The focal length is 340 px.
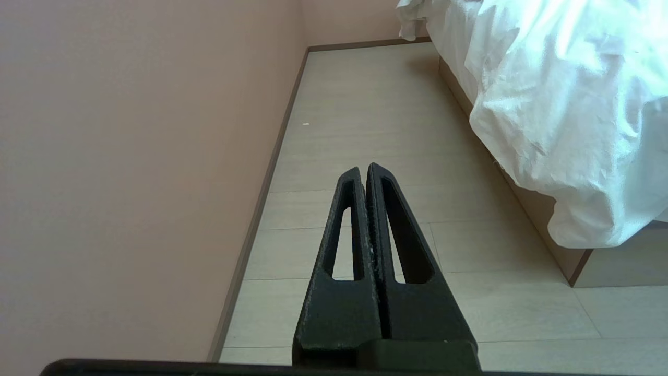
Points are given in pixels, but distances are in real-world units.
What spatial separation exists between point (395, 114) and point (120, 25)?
1290mm

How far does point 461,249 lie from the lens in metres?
0.983

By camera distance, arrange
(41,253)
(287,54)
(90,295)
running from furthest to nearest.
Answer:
(287,54)
(90,295)
(41,253)

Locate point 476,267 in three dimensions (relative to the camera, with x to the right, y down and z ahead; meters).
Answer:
(0.391, 0.203, 0.929)

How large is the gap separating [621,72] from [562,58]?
0.081 metres

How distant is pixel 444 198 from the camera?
1160 mm

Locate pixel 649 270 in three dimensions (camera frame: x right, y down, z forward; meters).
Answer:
(0.755, 0.184, 0.804)

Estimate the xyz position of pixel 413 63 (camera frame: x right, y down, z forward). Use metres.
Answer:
(0.497, -0.824, 2.141)

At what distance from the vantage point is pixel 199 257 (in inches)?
29.53

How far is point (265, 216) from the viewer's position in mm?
1161

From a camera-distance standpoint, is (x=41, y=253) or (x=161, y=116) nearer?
(x=41, y=253)

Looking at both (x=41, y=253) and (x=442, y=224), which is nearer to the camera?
(x=41, y=253)

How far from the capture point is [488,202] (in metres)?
1.121

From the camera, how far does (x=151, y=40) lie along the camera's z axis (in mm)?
602

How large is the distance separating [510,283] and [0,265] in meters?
0.975

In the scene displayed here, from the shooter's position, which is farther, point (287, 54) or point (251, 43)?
point (287, 54)

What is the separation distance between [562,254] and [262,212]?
899 mm

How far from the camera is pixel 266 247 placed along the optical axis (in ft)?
3.449

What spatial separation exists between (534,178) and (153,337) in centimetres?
69.6

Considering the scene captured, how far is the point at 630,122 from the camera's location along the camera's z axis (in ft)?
1.509

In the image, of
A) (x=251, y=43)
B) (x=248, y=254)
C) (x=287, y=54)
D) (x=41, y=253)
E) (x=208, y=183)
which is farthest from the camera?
(x=287, y=54)

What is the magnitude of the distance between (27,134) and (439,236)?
949 millimetres

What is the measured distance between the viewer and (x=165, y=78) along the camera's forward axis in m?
0.645
